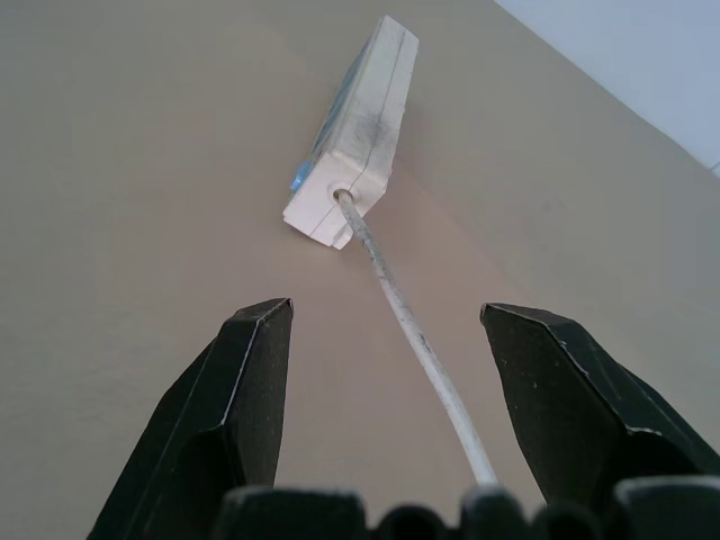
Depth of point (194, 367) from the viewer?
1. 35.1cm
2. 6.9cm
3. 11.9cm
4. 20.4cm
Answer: 2
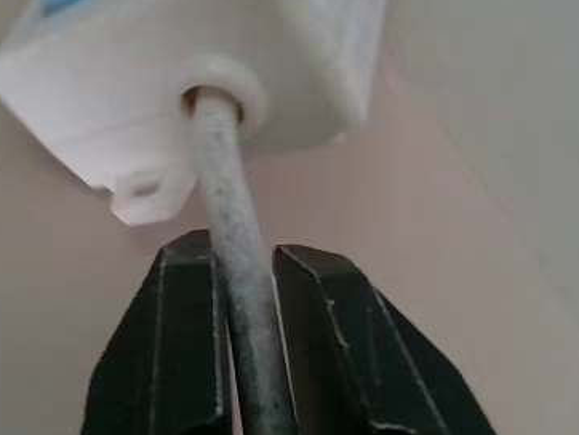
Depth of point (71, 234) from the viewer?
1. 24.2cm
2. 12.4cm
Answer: 2
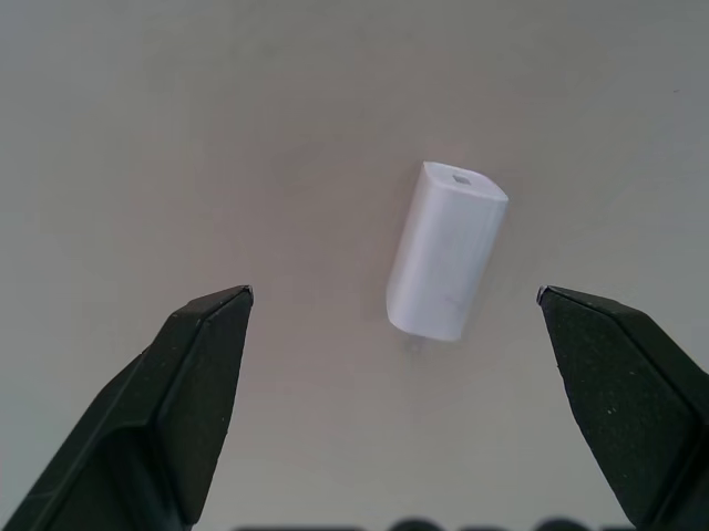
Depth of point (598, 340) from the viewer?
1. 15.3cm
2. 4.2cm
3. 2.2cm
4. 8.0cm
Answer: 4
